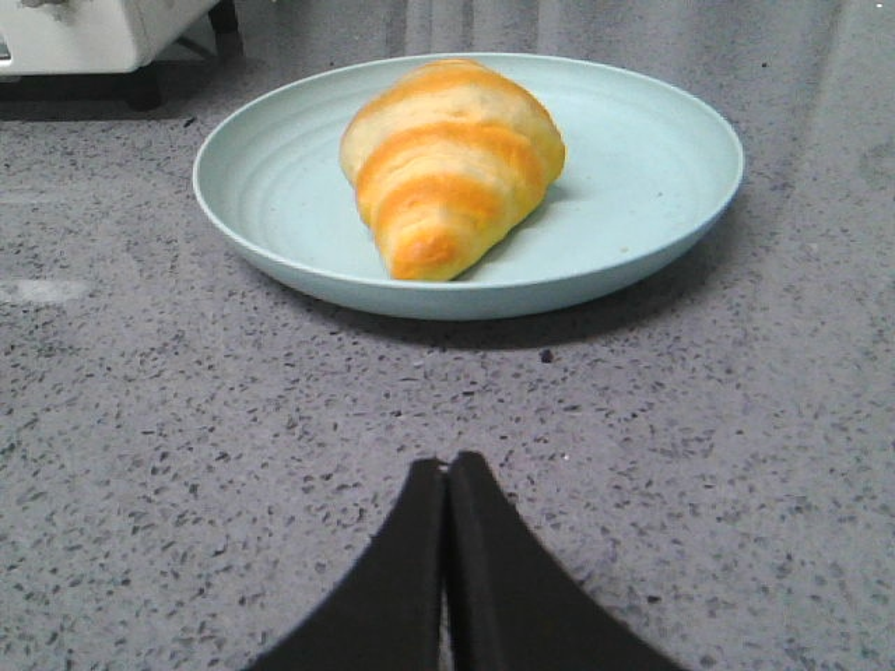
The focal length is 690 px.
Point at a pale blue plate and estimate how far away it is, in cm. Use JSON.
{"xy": [643, 168], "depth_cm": 28.9}
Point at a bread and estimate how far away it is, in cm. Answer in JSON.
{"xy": [448, 160], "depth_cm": 22.9}
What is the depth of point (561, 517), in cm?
15.9
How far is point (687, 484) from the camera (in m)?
0.166
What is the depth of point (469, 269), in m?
0.237
